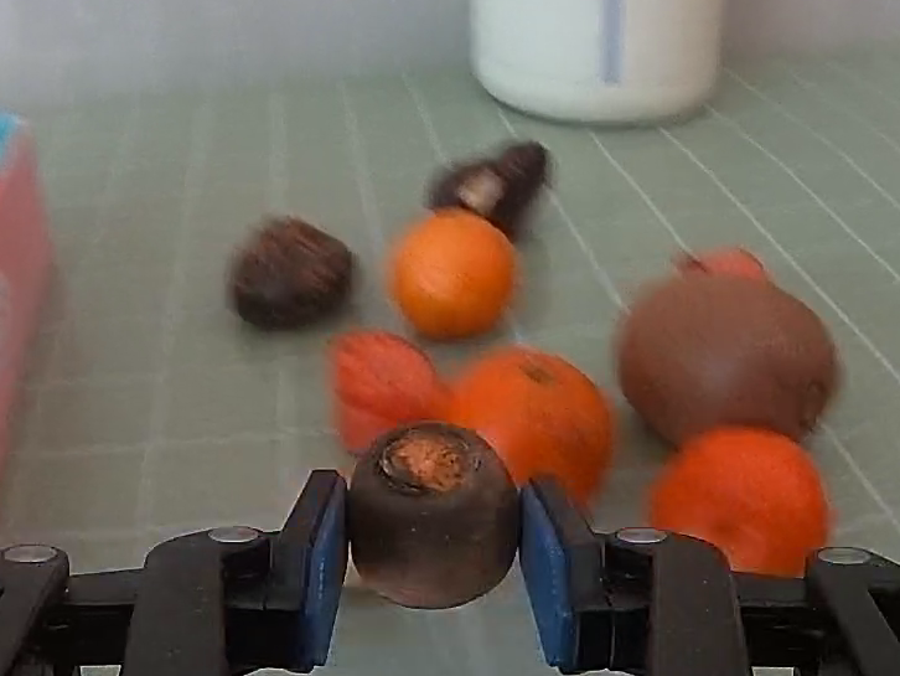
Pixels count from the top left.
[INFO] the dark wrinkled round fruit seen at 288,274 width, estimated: 3.8 cm
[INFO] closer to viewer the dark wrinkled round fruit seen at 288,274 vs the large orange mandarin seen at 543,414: the large orange mandarin
